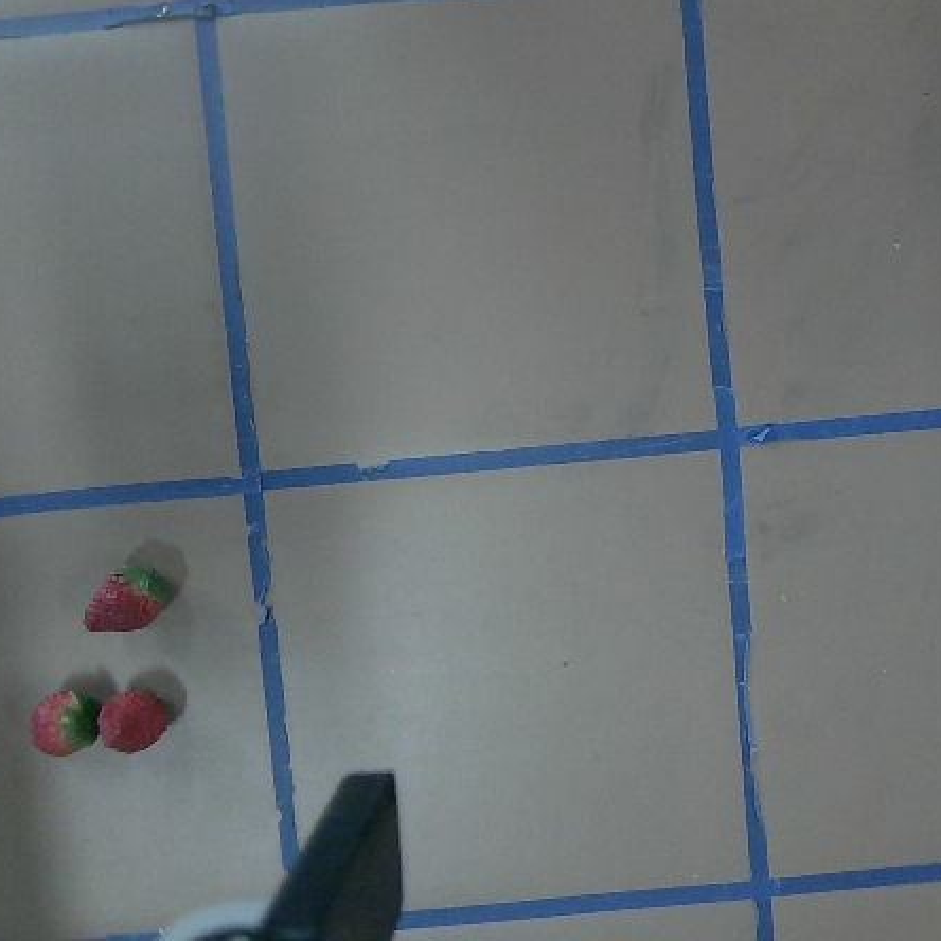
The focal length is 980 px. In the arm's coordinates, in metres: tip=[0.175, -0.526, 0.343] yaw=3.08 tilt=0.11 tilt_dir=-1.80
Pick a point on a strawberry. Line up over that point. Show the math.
Strawberry: pixel (66, 717)
Spot straight below the gripper: (637, 552)
Offset right in the image ≈ -0.282 m
Offset up in the image ≈ -0.072 m
Image right, in the arm's axes = (cos(yaw), sin(yaw)) = (cos(3.08), sin(3.08)) = (-0.998, 0.062)
Image up, in the arm's axes = (-sin(yaw), cos(yaw)) = (-0.062, -0.998)
Move = offset right × image right + offset up × image up = -0.282 × (-0.998, 0.062) + (-0.072) × (-0.062, -0.998) = (0.286, 0.054) m
New position = tip + move = (0.175, -0.526) + (0.286, 0.054) = (0.461, -0.472) m
Length of the move = √(0.286² + 0.054²) = 0.291 m
Lined up before moving (within 0.02 m)? 0.291 ≥ 0.02, so no
